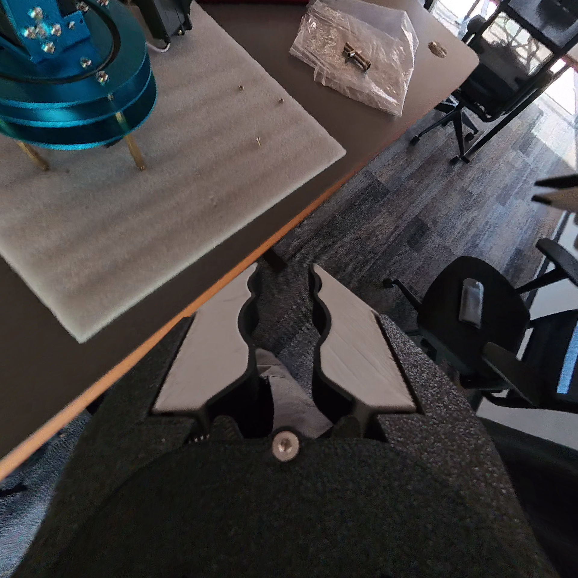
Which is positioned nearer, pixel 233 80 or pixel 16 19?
pixel 16 19

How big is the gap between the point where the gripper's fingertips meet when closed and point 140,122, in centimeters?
15.7

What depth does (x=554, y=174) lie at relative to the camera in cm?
235.5

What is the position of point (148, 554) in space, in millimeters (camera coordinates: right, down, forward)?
(-22, 42, 38)

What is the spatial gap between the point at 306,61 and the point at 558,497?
1.622ft

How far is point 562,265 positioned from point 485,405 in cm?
86.9

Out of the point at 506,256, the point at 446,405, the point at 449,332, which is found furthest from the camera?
the point at 506,256

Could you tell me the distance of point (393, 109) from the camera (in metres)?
0.321

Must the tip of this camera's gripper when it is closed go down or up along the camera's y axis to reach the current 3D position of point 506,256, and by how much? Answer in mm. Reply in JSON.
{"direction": "up", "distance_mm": 231}

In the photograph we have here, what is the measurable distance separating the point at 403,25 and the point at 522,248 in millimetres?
2308

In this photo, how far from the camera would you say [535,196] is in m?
0.226

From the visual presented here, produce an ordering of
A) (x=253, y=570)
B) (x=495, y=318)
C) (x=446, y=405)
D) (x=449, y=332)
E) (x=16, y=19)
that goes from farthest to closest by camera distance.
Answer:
(x=495, y=318) → (x=449, y=332) → (x=16, y=19) → (x=446, y=405) → (x=253, y=570)

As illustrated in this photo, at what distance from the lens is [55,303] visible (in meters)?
0.174

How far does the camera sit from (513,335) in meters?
1.074

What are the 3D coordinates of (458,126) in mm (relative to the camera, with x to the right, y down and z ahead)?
(1347, -1297, 1933)

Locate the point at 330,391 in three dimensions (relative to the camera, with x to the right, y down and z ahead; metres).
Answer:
(0.012, 0.030, 0.071)

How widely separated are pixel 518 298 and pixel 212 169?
145.6 cm

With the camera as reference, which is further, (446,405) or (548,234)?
(548,234)

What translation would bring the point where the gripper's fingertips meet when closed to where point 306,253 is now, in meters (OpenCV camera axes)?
(0.108, -0.198, 1.306)

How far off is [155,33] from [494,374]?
1333 millimetres

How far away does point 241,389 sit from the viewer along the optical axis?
0.069 meters

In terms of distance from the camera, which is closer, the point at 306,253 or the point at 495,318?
the point at 495,318

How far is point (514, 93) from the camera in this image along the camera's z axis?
1539 millimetres

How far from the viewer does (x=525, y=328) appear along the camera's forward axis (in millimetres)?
1103

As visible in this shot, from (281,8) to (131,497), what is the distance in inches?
20.47

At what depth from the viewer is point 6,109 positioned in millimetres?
139

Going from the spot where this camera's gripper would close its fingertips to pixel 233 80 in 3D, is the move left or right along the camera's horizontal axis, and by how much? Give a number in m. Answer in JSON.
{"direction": "left", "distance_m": 0.063}
